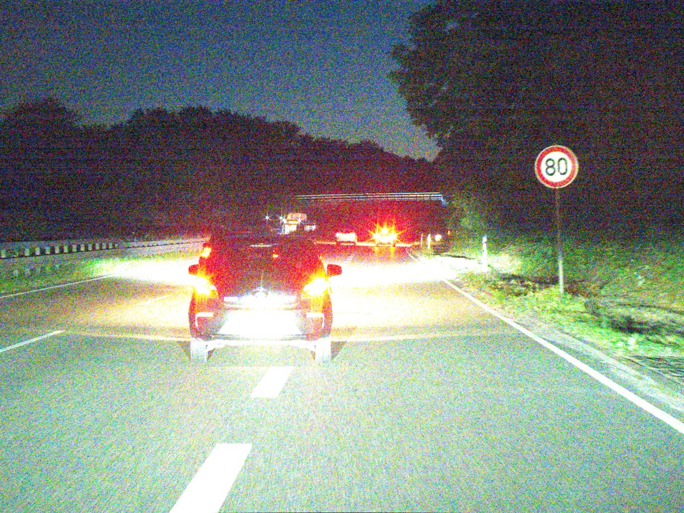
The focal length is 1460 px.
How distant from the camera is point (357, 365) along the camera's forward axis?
16.8 meters

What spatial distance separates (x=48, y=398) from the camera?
13.3 metres

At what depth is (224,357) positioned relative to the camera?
15.5 meters

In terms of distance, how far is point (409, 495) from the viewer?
871cm

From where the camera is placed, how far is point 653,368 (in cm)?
1584

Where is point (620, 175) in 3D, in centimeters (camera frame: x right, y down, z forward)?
(755, -217, 3975)

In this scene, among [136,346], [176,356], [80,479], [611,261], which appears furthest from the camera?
[611,261]

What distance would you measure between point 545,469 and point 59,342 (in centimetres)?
1170

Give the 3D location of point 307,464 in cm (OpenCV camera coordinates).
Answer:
(-23, 137, 969)

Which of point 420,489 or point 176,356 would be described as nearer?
point 420,489

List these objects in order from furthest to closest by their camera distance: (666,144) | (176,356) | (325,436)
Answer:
(666,144)
(176,356)
(325,436)

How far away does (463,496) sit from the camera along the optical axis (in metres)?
8.56

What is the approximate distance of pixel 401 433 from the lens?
11.1 m

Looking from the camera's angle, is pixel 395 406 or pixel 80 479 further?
pixel 395 406

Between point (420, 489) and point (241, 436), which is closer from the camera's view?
point (420, 489)

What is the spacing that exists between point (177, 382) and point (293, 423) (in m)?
3.33

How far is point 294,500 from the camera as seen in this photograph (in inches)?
331

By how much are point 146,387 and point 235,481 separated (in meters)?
5.50

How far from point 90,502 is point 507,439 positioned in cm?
368

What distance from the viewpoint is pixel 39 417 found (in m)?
12.0

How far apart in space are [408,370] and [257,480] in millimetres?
7330

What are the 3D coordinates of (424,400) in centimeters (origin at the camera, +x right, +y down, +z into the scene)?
(75, 131, 1335)

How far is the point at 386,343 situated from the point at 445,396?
250 inches
